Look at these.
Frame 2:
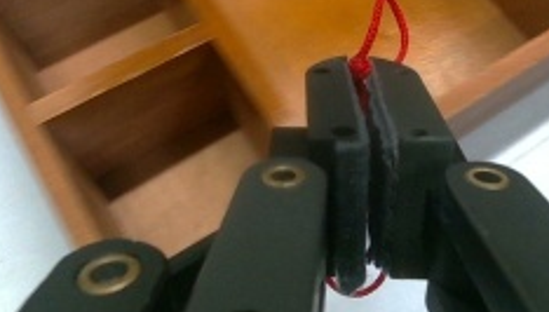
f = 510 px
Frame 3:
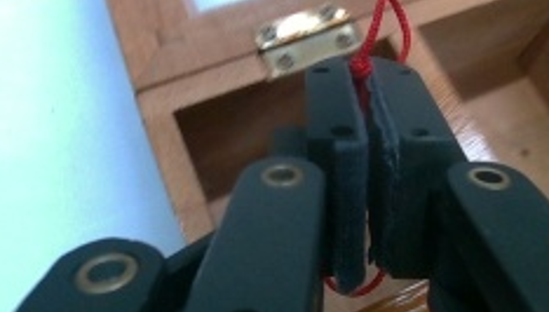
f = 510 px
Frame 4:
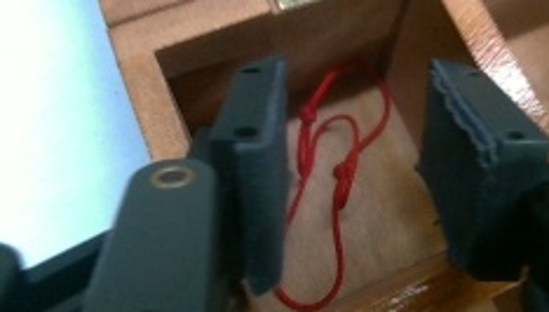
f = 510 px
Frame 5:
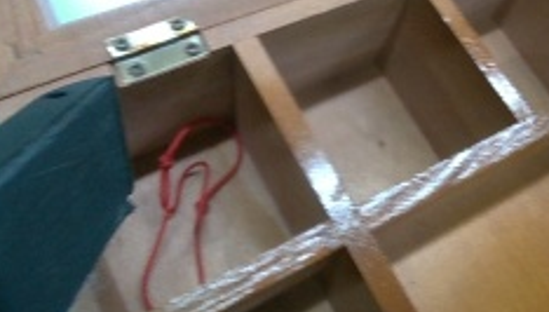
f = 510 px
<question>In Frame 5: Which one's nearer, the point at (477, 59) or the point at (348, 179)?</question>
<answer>the point at (477, 59)</answer>
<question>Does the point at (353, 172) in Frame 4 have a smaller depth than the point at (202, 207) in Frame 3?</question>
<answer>no</answer>
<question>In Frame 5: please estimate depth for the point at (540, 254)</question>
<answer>roughly 0.179 m</answer>
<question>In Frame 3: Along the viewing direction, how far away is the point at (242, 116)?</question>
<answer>roughly 0.131 m</answer>
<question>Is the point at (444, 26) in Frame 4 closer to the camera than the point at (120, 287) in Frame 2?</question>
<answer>no</answer>
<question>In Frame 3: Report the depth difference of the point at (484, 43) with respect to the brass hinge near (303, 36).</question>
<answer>roughly 0.026 m</answer>
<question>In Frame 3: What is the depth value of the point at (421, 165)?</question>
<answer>roughly 0.081 m</answer>
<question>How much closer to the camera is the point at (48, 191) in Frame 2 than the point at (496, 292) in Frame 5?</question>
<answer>0.030 m</answer>
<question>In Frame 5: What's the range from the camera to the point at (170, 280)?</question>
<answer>roughly 0.165 m</answer>
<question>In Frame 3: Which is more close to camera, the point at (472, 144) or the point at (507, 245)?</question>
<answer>the point at (507, 245)</answer>
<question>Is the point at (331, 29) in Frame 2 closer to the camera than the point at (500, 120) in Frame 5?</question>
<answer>no</answer>
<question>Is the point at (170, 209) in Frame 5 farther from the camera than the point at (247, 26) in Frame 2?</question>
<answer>no</answer>
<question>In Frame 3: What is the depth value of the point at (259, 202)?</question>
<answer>roughly 0.073 m</answer>
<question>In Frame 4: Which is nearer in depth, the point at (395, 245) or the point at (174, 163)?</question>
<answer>the point at (174, 163)</answer>
